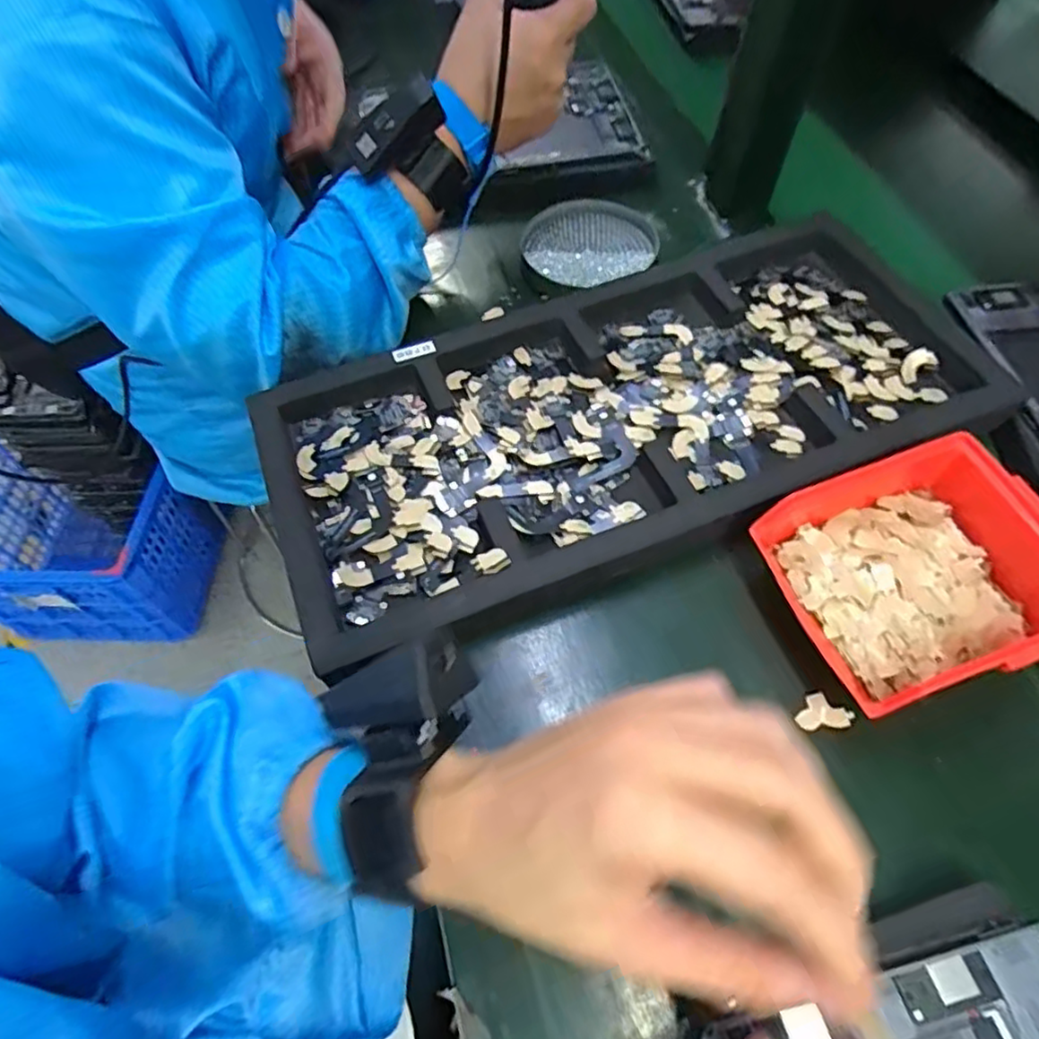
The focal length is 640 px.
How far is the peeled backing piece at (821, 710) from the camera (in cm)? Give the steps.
Endpoints: (804, 699), (851, 727)
Real size ≈ 3.0 cm
Size in pixels = √((851 - 804)² + (727 - 699)²) = 55 px
Depth = focal length · real size / size in pixels = 640 · 3.0 / 55 = 34.9 cm
